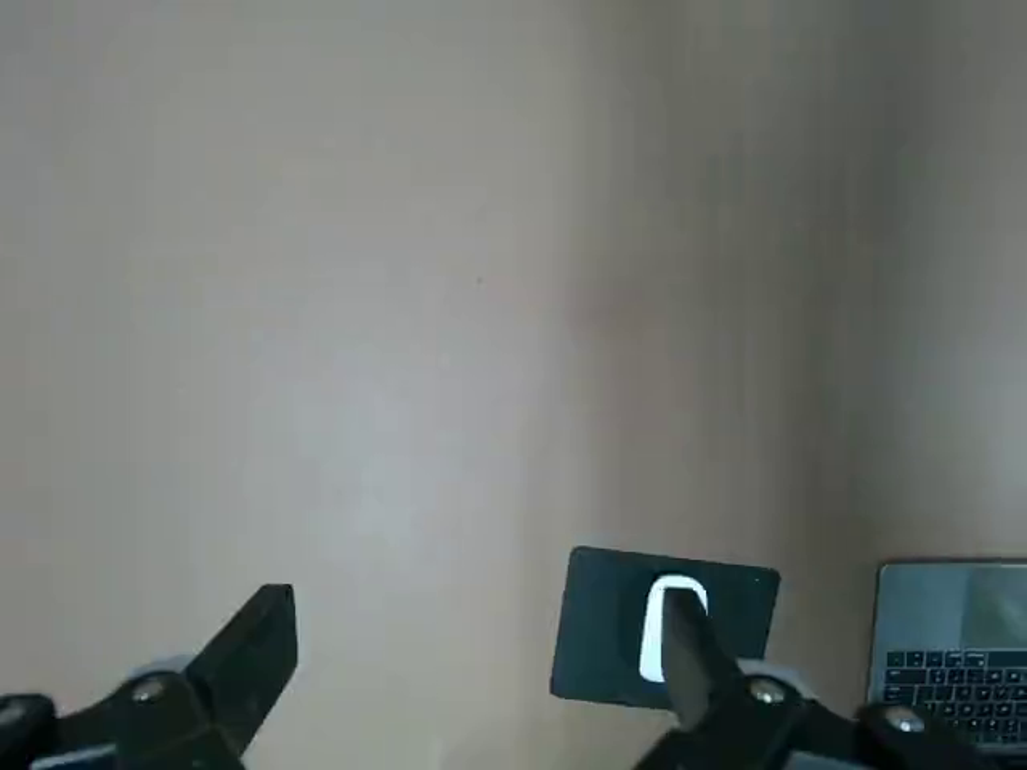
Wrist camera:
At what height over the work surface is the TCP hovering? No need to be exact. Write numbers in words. forty-two centimetres
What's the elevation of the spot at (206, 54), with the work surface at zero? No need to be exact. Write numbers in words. zero centimetres
